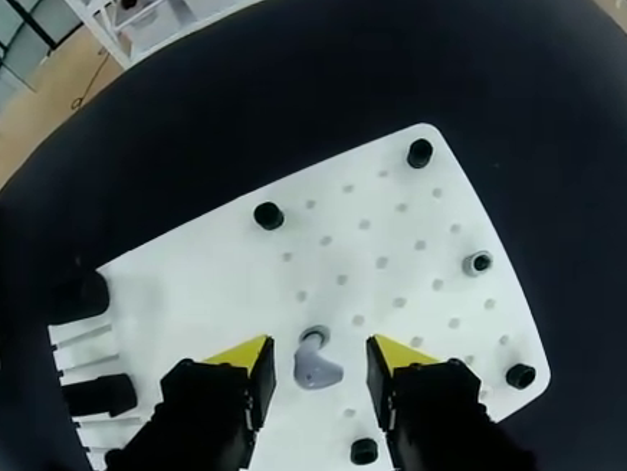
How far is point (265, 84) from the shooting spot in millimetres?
179

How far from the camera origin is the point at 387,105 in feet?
0.529

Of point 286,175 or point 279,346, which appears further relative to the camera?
point 286,175

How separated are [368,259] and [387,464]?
0.336 feet

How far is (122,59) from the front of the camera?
1082 mm

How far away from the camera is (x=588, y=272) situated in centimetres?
11.9

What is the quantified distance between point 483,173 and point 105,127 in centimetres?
28.0

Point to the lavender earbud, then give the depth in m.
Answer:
(311, 363), 0.102 m

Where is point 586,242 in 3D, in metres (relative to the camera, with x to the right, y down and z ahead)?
(0.156, 0.005, 0.123)

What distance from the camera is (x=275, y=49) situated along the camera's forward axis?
0.188 m

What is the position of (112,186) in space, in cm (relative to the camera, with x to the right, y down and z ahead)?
(-14.5, -3.4, 18.2)

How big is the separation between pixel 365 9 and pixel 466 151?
144 mm

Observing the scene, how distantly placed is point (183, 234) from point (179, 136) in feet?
0.235

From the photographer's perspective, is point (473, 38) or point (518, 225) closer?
point (518, 225)

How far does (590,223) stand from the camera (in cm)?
12.5

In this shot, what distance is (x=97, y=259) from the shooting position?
17.1 centimetres

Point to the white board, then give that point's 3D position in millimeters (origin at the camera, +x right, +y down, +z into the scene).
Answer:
(387, 218), at (35, -8, 141)

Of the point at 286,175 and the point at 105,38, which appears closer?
the point at 286,175

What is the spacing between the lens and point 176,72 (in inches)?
7.91
